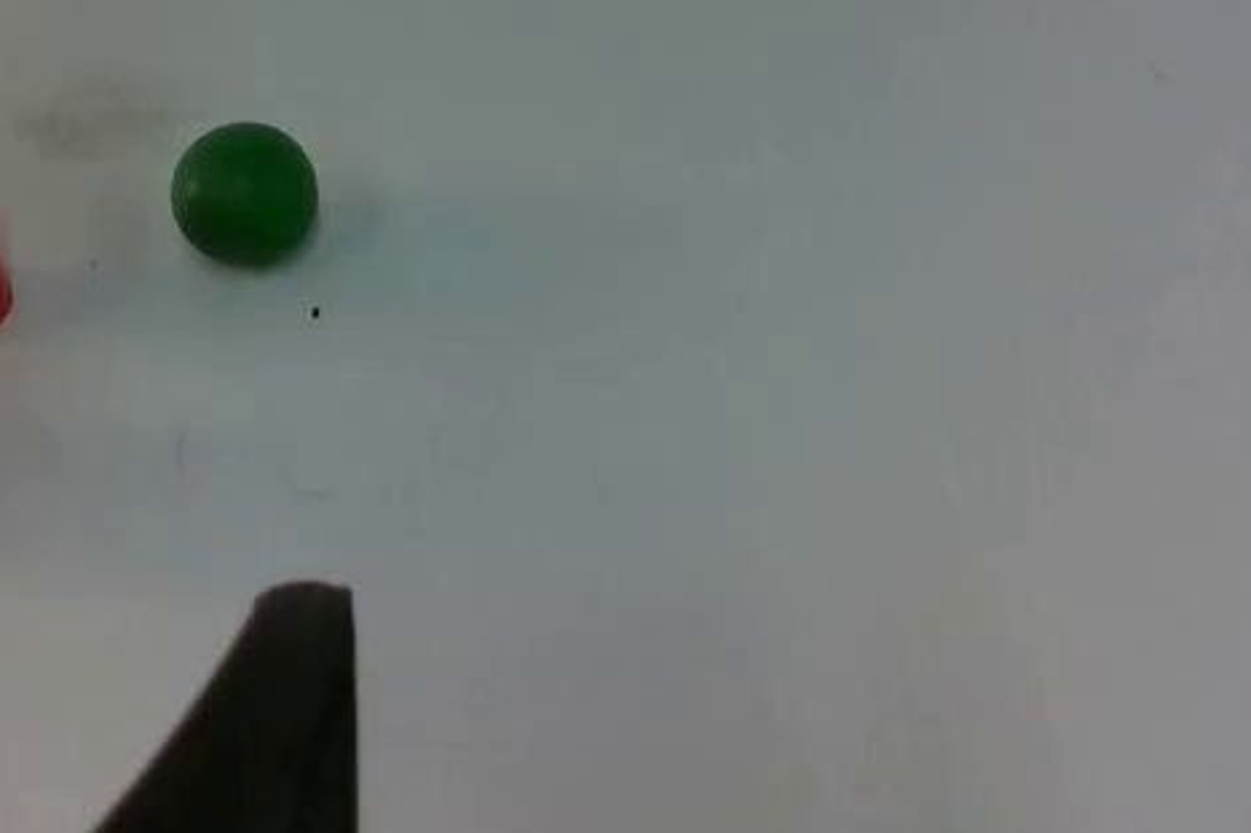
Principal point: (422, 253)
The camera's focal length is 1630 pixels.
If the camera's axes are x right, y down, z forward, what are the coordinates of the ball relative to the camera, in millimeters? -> (-52, -17, 474)
